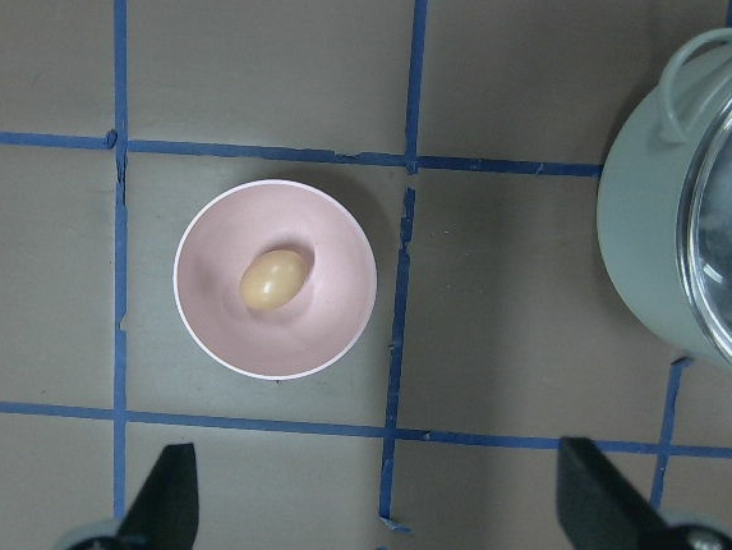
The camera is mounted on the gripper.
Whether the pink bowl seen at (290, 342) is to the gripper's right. no
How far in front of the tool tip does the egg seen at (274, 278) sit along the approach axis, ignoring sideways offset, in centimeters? around 30.8 cm
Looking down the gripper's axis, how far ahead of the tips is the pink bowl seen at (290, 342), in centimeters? around 32.3 cm
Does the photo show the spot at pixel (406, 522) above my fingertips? no
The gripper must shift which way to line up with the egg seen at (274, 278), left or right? left
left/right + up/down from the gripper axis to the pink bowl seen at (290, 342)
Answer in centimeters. left: 4.3 cm and down: 5.7 cm
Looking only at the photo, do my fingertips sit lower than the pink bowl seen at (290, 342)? yes
